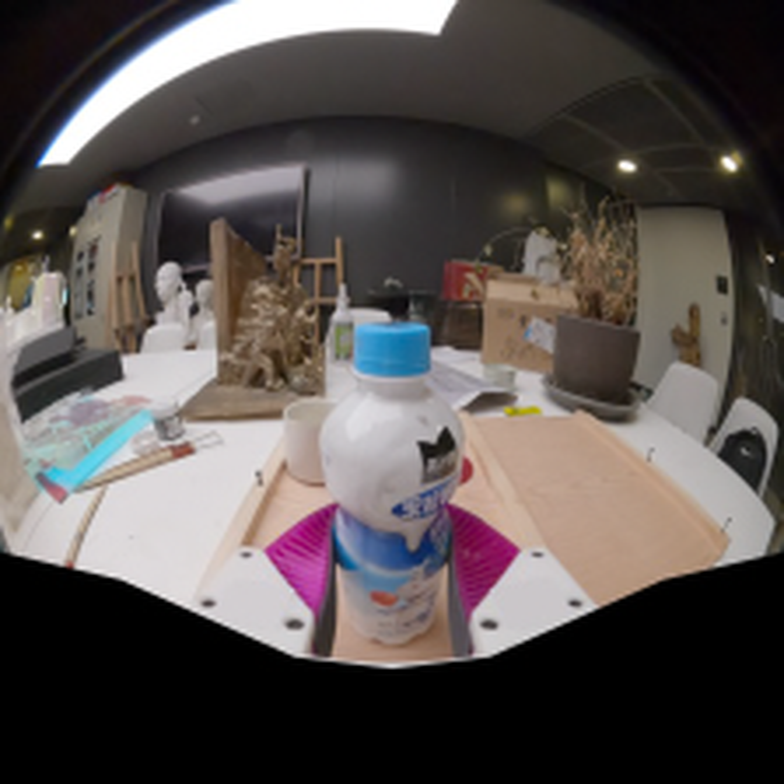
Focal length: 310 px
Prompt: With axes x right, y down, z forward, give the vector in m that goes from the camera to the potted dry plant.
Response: (0.420, -0.067, 0.543)

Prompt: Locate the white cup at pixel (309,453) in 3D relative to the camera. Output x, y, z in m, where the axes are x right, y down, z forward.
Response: (-0.094, 0.070, 0.329)

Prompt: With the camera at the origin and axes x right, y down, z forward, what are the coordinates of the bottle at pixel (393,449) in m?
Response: (0.000, 0.019, 0.095)

